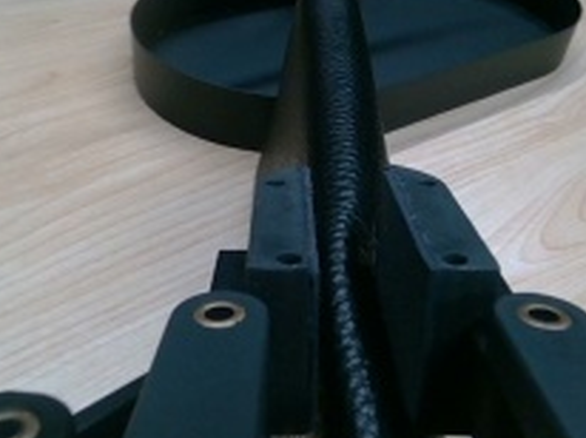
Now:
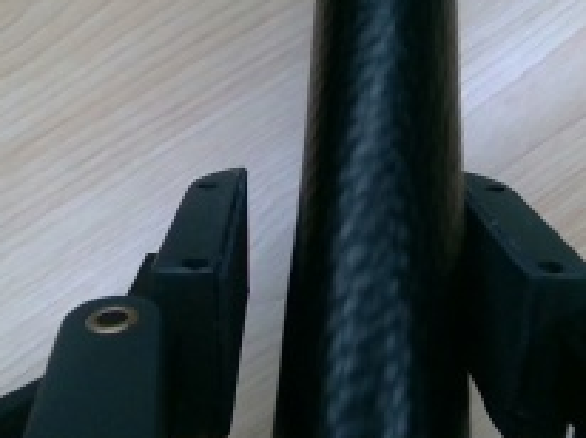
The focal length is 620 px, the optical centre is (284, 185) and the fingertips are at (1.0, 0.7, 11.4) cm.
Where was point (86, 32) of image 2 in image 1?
[35, 240]
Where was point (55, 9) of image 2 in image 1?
[8, 219]
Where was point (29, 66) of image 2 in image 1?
out of view
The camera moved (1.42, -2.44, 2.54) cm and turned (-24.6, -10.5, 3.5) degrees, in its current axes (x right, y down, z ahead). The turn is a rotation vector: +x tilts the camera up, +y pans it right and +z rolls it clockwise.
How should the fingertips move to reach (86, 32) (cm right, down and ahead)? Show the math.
In image 1: (35, 240)
Lens distortion: small
Without the rotation = (35, 240) rotated by (24.6, 10.5, -3.5) degrees = (147, -19)
Shift in x = 147 - 86 = 61 px
Pixels from centre = 147 - 284 = -137 px
Depth = (focal length * move right - pixels from centre * move ahead) / shift = (620 * 1.42 - (-137) * 2.54) / 61 = (880.4 - (-347.98)) / 61 = 1228.38 / 61 = 20.1 cm
Right of the camera = (x - centre x) * depth / focal length = (86 - 284) * 20.1 / 620 = -6.4 cm
Down from the camera = (y - centre y) * depth / focal length = (32 - 185) * 20.1 / 620 = -5.0 cm
Offset = (right, down, depth) - fingertips = (-6.4, -5.0, 20.1) - (1.0, 0.7, 11.4) = (-7.4, -5.7, 8.7) cm
Between the fingers? no
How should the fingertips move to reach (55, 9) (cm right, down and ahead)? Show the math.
In image 1: (8, 219)
Lens distortion: small
Without the rotation = (8, 219) rotated by (24.6, 10.5, -3.5) degrees = (118, -38)
Shift in x = 118 - 55 = 63 px
Pixels from centre = 118 - 284 = -166 px
Depth = (focal length * move right - pixels from centre * move ahead) / shift = (620 * 1.42 - (-166) * 2.54) / 63 = (880.4 - (-421.64)) / 63 = 1302.04 / 63 = 20.7 cm
Right of the camera = (x - centre x) * depth / focal length = (55 - 284) * 20.7 / 620 = -7.6 cm
Down from the camera = (y - centre y) * depth / focal length = (9 - 185) * 20.7 / 620 = -5.9 cm
Offset = (right, down, depth) - fingertips = (-7.6, -5.9, 20.7) - (1.0, 0.7, 11.4) = (-8.6, -6.6, 9.3) cm
Between the fingers? no
